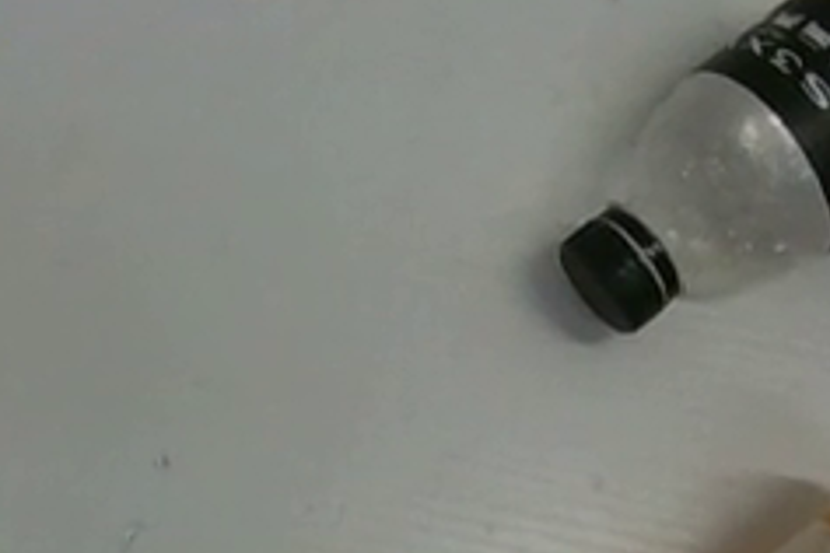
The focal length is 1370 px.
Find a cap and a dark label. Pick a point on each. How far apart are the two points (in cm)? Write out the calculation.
Cap: at (618, 264), depth ~ 35.7 cm
Dark label: at (821, 57), depth ~ 35.3 cm
Difference in the image plane ~ 7.4 cm
Depth difference = 35.7 - 35.3 = 0.4 cm
Total distance = sqrt(difference in the image plane**2 + depth difference**2) = sqrt(7.4**2 + 0.4**2) = 7.4 cm
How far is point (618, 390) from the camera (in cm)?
37.9
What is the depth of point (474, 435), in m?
0.369
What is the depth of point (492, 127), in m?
0.388
